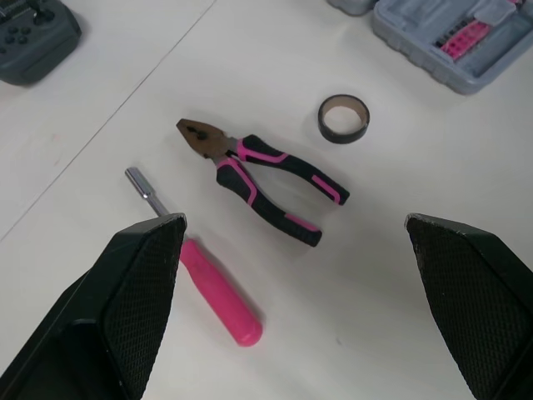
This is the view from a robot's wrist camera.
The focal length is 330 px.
Query: Can you tell how far the tool case at (465, 42) is from the camera, in m?
Result: 0.271 m.
Query: check: width of the dark tape roll < 0.1 m? Answer yes or no.
Result: Yes.
Query: Give an estimate of the distance between the pink-handled screwdriver at (221, 296) and the dark tape roll at (339, 100). (Unit: m)
Result: 0.184 m.
